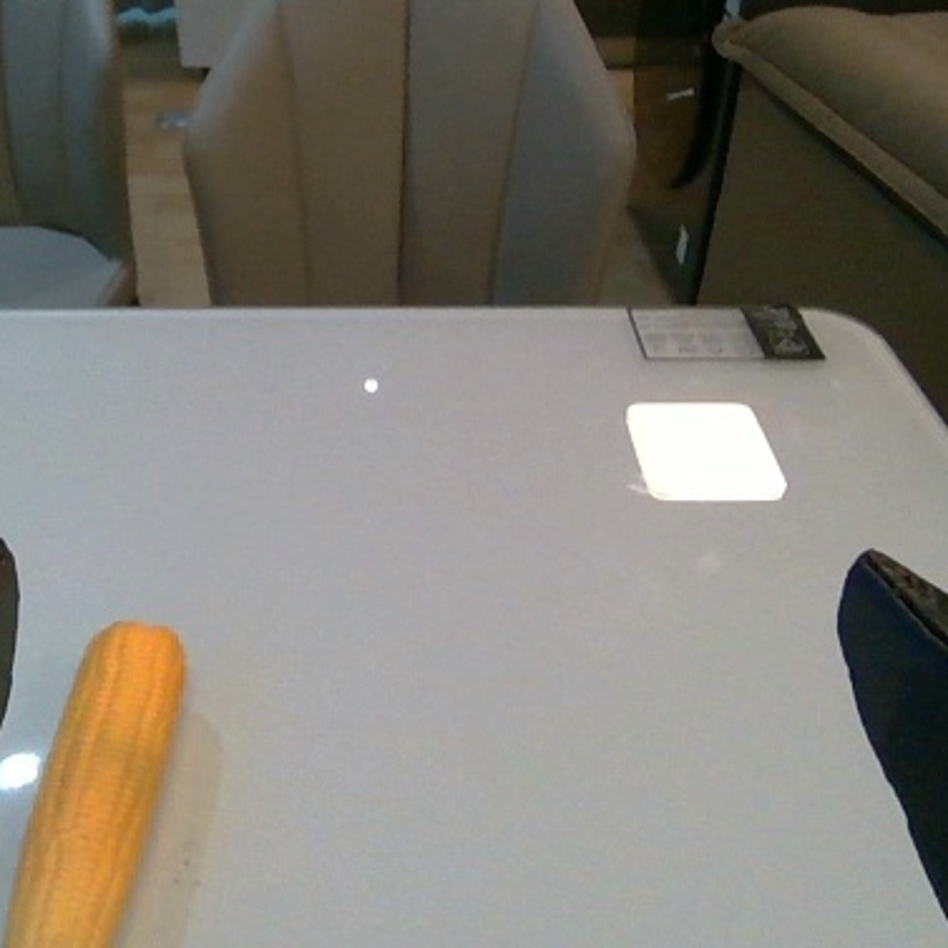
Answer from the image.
[request] If the image were flipped top to bottom before planning, on which side, left or right, would the corn appear?
[A] right
[B] left
[reply] B
[request] If this photo were cropped to just its left half, would most of the corn survive the crop?
[A] no
[B] yes
[reply] B
